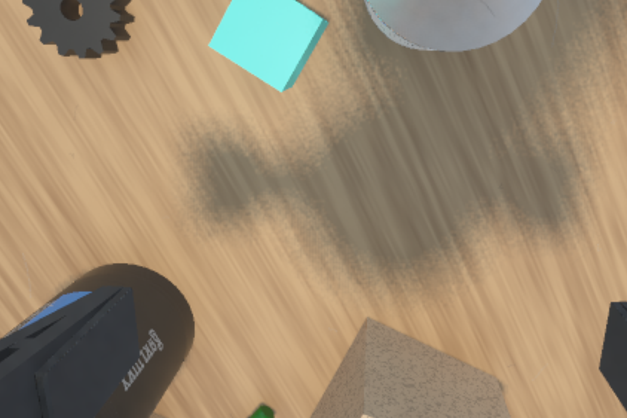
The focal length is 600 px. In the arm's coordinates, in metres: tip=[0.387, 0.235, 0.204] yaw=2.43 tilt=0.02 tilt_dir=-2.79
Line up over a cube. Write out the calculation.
Cube: pixel (268, 31)
Going straight down, the gripper lands at: (375, 177)
Error right in the image: about -0.044 m
Error up in the image: about 0.063 m
Image right, in the arm's axes = (cos(yaw), sin(yaw)) = (cos(2.43), sin(2.43)) = (-0.757, 0.653)
Image up, in the arm's axes = (-sin(yaw), cos(yaw)) = (-0.653, -0.757)
Move = error right * image right + error up * image up = -0.044 * (-0.757, 0.653) + 0.063 * (-0.653, -0.757) = (-0.008, -0.076) m
Goal = tip + move = (0.387, 0.235) + (-0.008, -0.076) = (0.379, 0.159) m
Length of the move = sqrt((-0.008)^2 + (-0.076)^2) = 0.076 m
Lined up already (within 0.02 m)? 0.076 >= 0.02, so no
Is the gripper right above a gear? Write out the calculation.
Gear: pixel (64, 8)
Going straight down, the gripper lands at: (375, 177)
Error right in the image: about -0.130 m
Error up in the image: about 0.069 m
Image right, in the arm's axes = (cos(yaw), sin(yaw)) = (cos(2.43), sin(2.43)) = (-0.757, 0.653)
Image up, in the arm's axes = (-sin(yaw), cos(yaw)) = (-0.653, -0.757)
Move = error right * image right + error up * image up = -0.130 * (-0.757, 0.653) + 0.069 * (-0.653, -0.757) = (0.053, -0.137) m
Goal = tip + move = (0.387, 0.235) + (0.053, -0.137) = (0.440, 0.098) m
Length of the move = sqrt(0.053^2 + (-0.137)^2) = 0.147 m
Lined up (within 0.02 m)? 0.147 >= 0.02, so no
